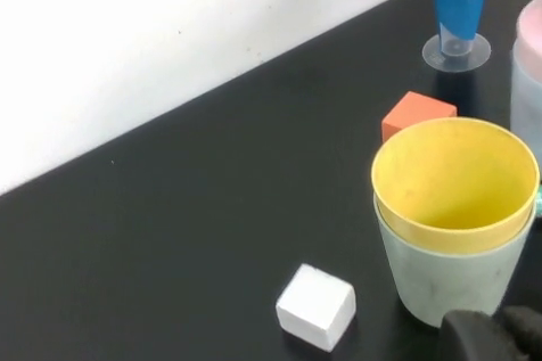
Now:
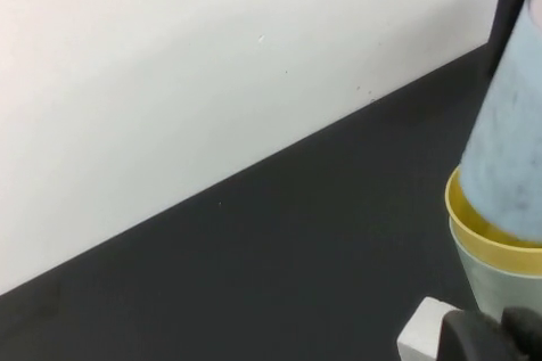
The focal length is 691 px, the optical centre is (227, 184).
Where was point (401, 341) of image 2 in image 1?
[280, 305]
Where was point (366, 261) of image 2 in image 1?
[251, 225]
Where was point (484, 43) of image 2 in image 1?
[367, 10]
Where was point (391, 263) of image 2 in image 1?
[274, 228]
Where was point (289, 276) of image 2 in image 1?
[180, 238]
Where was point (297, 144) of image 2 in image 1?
[189, 102]
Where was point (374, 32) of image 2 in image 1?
out of view
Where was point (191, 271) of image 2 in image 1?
[84, 231]
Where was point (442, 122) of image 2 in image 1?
[326, 89]
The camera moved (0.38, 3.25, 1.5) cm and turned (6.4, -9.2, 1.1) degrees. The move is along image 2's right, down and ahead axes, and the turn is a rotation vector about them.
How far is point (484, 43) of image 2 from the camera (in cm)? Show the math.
Same point in image 1: (367, 10)
Lens distortion: small
Without the rotation = (367, 10) rotated by (-6.4, 9.2, -1.1) degrees = (480, 80)
Shift in y = 80 - 43 = 37 px
Pixels from centre = 80 - 184 = -104 px
Depth = (focal length * move down - pixels from centre * move ahead) / shift = (691 * 3.25 - (-104) * 1.5) / 37 = (2245.75 - (-156)) / 37 = 2401.75 / 37 = 64.9 cm
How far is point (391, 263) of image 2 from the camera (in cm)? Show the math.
Same point in image 1: (274, 228)
Lens distortion: small
Without the rotation = (274, 228) rotated by (-6.4, 9.2, -1.1) degrees = (391, 307)
Shift in y = 307 - 263 = 44 px
Pixels from centre = 307 - 184 = 123 px
Depth = (focal length * move down - pixels from centre * move ahead) / shift = (691 * 3.25 - 123 * 1.5) / 44 = (2245.75 - 184.5) / 44 = 2061.25 / 44 = 46.8 cm
